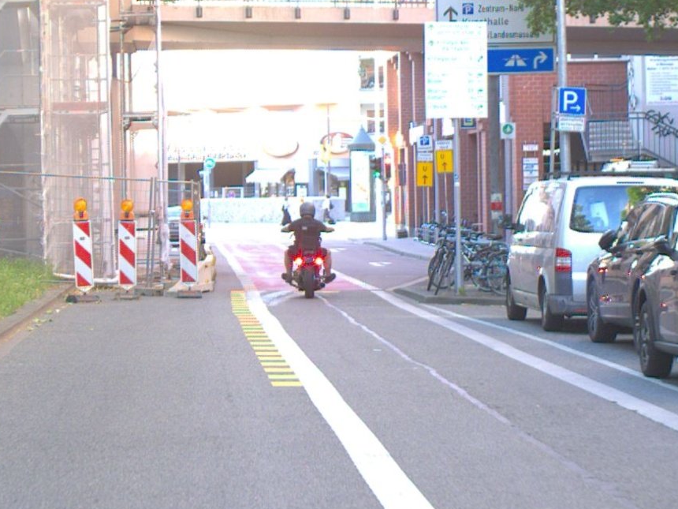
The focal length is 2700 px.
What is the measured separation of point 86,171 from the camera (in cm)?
4852

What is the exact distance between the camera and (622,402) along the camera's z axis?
21.1m

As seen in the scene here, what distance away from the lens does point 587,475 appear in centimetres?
1573

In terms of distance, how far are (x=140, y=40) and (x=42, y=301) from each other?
2179cm

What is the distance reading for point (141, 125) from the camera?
195ft

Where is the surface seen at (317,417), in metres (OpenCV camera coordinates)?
(-0.16, 1.17, 19.63)

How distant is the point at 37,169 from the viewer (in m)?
58.1

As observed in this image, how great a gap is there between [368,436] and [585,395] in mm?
4334

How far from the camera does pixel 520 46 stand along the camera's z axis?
49.7m

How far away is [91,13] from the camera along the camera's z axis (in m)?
48.6

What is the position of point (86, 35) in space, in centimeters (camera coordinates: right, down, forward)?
(-457, -394, 4871)

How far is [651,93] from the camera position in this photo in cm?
7407

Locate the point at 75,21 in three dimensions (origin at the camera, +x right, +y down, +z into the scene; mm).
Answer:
(-4746, -4157, 48401)

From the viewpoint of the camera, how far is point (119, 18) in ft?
162
